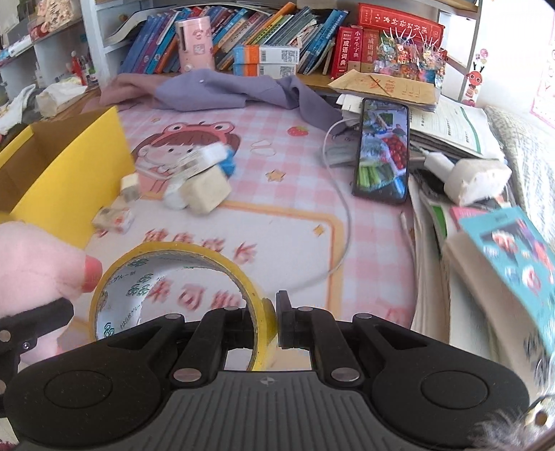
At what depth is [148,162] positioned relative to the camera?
0.403 metres

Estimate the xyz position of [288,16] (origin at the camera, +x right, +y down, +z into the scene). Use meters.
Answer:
(0.032, -0.491, 0.488)

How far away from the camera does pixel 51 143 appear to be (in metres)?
0.349

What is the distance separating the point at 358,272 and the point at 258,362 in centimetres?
21.2

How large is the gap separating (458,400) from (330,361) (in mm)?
35

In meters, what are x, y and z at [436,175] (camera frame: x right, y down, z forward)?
(0.213, -0.068, 0.309)

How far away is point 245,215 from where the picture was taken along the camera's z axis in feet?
1.074

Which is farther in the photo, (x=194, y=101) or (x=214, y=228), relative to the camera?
(x=194, y=101)

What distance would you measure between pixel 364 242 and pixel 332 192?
0.090m

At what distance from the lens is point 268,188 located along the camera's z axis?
361mm

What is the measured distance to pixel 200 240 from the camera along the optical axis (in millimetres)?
299

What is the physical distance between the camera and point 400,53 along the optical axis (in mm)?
447

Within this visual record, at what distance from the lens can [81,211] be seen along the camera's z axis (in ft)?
0.894

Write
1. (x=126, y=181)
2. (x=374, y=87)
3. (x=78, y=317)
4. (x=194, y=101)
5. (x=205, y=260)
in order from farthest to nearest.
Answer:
1. (x=194, y=101)
2. (x=374, y=87)
3. (x=126, y=181)
4. (x=78, y=317)
5. (x=205, y=260)

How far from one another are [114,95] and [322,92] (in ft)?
1.645

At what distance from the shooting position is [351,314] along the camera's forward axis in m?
0.244

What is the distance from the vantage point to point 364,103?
369 millimetres

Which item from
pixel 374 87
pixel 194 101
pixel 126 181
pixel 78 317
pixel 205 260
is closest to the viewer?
pixel 205 260

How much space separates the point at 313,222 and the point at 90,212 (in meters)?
0.292

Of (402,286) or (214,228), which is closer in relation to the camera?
(402,286)

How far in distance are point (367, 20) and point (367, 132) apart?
1.220 ft

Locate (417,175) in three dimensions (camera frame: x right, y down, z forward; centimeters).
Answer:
(20.1, -7.2, 34.3)
